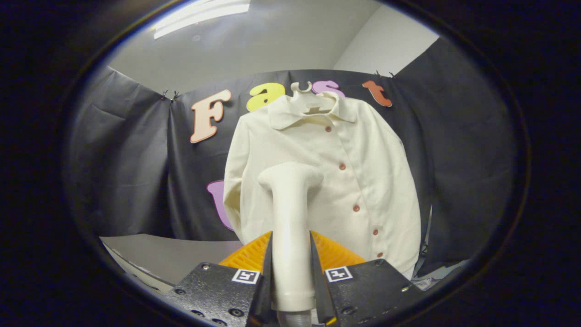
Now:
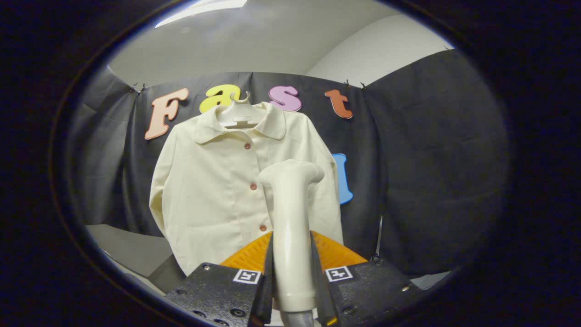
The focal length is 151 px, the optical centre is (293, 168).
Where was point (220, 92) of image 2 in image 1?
[264, 91]
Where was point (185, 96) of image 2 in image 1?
[229, 97]
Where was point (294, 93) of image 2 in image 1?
[336, 86]
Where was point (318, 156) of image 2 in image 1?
[388, 136]
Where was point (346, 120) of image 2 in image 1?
[388, 108]
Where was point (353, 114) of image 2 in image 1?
[392, 102]
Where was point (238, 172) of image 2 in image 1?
[326, 154]
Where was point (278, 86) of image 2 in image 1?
[319, 81]
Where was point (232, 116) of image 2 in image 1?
[303, 104]
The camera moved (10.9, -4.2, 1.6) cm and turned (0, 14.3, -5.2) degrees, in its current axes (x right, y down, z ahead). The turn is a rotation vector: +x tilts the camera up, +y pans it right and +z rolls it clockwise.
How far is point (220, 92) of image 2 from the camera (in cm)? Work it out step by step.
Same point in image 1: (264, 91)
Lens distortion: too large to triangulate
Depth ≈ 70.9 cm
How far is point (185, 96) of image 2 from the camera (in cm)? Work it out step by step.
Same point in image 1: (229, 97)
Lens distortion: too large to triangulate
Depth ≈ 60.0 cm
